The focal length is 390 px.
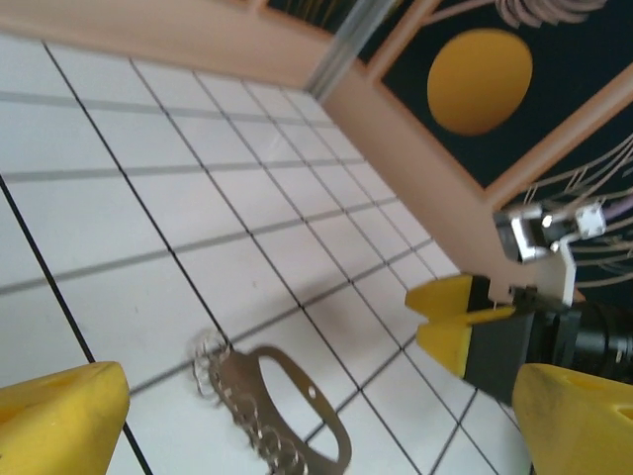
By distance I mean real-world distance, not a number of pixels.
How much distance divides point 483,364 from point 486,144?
22.27 inches

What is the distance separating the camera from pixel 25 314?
0.256 m

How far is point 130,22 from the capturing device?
0.509 m

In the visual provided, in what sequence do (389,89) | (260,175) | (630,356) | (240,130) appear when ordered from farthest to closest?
1. (389,89)
2. (240,130)
3. (260,175)
4. (630,356)

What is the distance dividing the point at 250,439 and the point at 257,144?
400 mm

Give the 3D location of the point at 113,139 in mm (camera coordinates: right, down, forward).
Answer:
(-210, -105, 405)

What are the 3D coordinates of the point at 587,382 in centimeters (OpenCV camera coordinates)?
(5.6, 2.9, 7.9)

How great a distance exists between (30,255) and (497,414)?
1.732 ft

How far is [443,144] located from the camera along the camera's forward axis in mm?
745

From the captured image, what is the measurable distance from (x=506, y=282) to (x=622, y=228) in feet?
0.639

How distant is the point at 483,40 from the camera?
67.6 centimetres

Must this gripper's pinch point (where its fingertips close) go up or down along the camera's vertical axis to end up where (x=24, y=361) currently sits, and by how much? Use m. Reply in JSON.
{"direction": "down", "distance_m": 0.041}

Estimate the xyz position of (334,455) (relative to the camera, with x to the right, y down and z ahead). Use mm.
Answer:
(17, 178, 321)

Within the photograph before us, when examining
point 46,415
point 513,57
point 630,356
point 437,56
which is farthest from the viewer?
point 437,56

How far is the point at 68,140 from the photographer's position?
36.9 centimetres

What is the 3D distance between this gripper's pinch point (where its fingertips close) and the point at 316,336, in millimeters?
307

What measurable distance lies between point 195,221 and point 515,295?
0.300 meters

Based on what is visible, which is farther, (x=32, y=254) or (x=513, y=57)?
(x=513, y=57)

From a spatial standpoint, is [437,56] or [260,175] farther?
[437,56]

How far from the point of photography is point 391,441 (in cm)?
36.4

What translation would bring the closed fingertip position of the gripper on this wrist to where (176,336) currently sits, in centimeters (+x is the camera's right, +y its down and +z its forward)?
(-11.0, 4.2, 21.3)

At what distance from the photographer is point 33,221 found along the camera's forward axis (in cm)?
29.9

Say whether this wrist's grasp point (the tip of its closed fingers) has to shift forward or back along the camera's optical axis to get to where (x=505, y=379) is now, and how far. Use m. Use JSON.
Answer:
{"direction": "forward", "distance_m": 0.140}

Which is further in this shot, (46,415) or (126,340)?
(126,340)

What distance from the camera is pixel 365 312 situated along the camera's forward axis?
1.526ft

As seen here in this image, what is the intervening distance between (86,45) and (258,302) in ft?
1.297

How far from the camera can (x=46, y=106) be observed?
38.0cm
